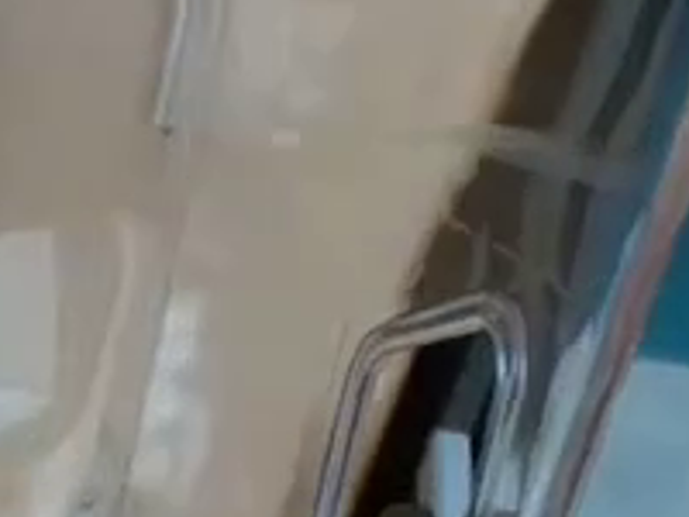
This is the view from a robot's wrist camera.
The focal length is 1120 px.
What's the distance to the spot at column 263, row 115 from the camera position?
A) 4.1 inches
B) 7.0 inches
B) 7.0 inches
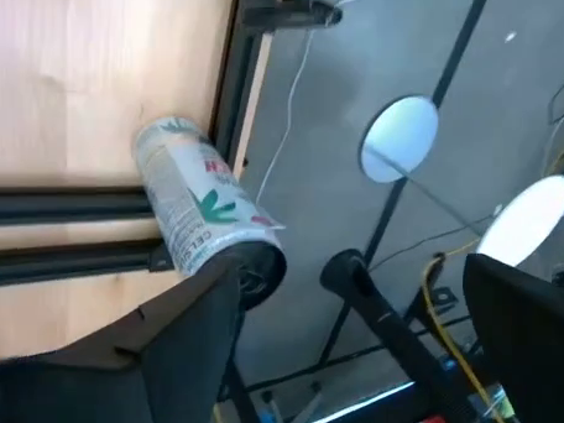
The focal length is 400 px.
What's the distance to the spot at column 223, row 215 from the camera position?
A) 17.6 inches
B) 8.4 inches
C) 36.8 inches
B) 8.4 inches
